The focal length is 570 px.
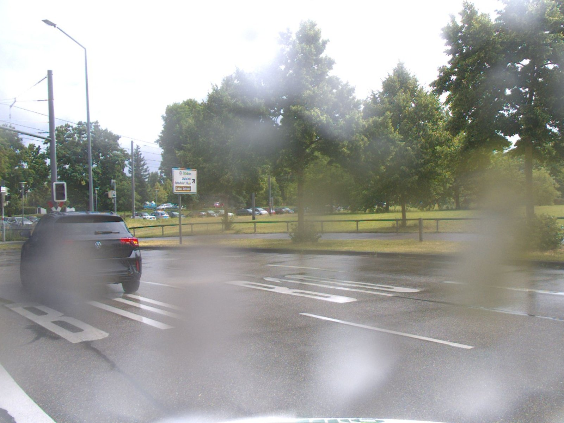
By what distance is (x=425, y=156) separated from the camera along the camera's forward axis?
1118 inches

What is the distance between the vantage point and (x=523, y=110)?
15887mm

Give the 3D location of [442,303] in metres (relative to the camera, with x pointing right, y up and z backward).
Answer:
(2.57, -1.40, -9.01)

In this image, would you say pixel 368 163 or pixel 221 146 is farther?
pixel 221 146

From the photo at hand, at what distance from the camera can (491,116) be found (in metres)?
17.3

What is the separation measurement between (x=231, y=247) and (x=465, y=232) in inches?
426

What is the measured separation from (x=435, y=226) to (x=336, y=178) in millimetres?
38927

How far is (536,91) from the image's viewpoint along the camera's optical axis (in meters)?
16.4

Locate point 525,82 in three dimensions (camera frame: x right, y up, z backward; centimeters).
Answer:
(721, 364, -1650)

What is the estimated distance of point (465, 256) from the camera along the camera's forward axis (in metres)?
16.4

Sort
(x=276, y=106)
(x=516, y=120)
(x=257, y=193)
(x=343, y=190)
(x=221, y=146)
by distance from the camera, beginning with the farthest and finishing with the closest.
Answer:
(x=343, y=190), (x=257, y=193), (x=221, y=146), (x=276, y=106), (x=516, y=120)

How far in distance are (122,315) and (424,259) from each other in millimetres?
10703

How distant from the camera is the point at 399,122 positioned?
29.6 m

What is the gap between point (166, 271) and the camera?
34.3ft

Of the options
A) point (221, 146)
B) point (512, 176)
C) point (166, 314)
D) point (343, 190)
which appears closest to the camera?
point (166, 314)

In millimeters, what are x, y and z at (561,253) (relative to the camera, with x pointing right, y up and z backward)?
(7833, -1138, -15634)

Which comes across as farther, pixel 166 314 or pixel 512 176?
pixel 512 176

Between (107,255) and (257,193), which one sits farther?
(257,193)

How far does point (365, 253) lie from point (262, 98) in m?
7.63

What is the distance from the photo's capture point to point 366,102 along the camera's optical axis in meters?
29.9

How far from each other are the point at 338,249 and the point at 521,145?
7099mm

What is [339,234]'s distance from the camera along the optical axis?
97.6 ft

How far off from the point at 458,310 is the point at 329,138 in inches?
630
